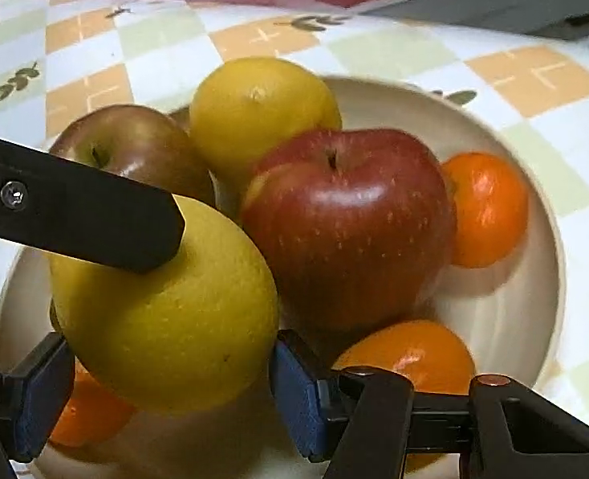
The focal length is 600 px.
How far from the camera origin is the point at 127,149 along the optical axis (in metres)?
0.19

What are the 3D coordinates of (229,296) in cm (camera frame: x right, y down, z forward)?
(-1.4, 1.2, 12.9)

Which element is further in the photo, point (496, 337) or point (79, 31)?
point (79, 31)

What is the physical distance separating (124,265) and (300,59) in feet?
0.73

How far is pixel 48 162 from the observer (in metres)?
0.10

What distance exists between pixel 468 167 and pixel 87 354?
0.13 m

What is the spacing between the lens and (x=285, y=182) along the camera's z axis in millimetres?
164

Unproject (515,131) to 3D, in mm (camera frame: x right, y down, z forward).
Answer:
(99, -45, 248)

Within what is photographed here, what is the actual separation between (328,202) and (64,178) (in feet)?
0.24

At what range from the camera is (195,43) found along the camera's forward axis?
0.35 m

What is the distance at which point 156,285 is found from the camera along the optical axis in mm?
123

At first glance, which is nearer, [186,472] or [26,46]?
[186,472]

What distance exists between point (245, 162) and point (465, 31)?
18.1 cm

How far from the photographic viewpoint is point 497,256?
0.19 m

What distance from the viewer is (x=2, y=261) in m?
0.26

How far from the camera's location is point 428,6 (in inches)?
35.38

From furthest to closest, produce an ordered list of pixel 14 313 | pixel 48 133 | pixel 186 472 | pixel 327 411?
1. pixel 48 133
2. pixel 14 313
3. pixel 186 472
4. pixel 327 411

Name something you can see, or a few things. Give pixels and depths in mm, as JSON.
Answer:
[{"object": "bowl", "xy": [533, 284], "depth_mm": 178}]
